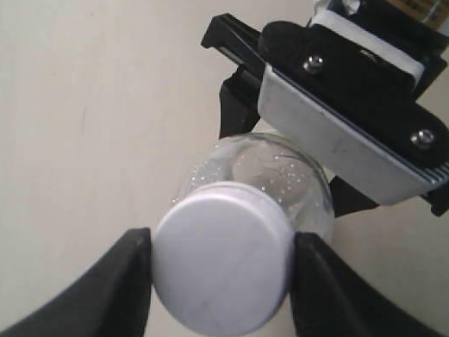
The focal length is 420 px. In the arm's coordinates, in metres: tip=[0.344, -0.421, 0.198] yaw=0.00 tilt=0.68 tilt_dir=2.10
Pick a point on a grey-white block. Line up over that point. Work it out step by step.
Grey-white block: pixel (352, 142)
Where the gripper would land: (331, 249)
Gap right in the picture ≈ 0.033 m
Gap up in the picture ≈ 0.040 m
Picture right, in the arm's axes = (cos(yaw), sin(yaw)) = (cos(0.00), sin(0.00)) = (1.000, 0.000)
Picture up, in the arm's axes = (-sin(yaw), cos(yaw)) = (0.000, 1.000)
Move = gap right · picture right + gap up · picture up = 0.033 · (1.000, 0.000) + 0.040 · (0.000, 1.000) = (0.033, 0.040) m
Goal = tip + move = (0.344, -0.421) + (0.033, 0.040) = (0.377, -0.381) m
Distance to move = √(0.033² + 0.040²) = 0.052 m
Lined up before the move (within 0.02 m)? 0.052 ≥ 0.02, so no
